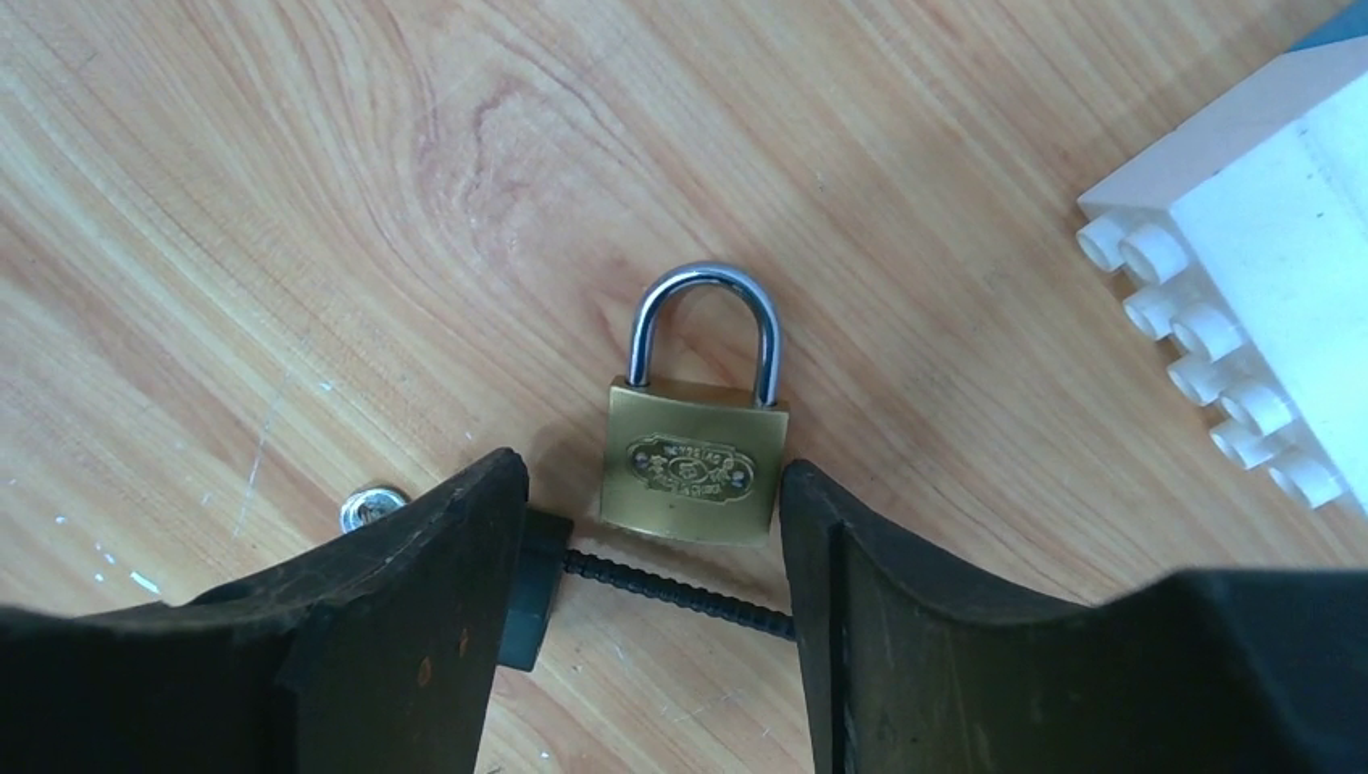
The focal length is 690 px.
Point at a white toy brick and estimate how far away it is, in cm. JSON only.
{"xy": [1228, 216], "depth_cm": 9.8}
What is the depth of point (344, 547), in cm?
9.2
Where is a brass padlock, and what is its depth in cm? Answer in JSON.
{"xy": [696, 434], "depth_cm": 14.4}
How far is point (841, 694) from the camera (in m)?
0.090
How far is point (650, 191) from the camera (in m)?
0.138
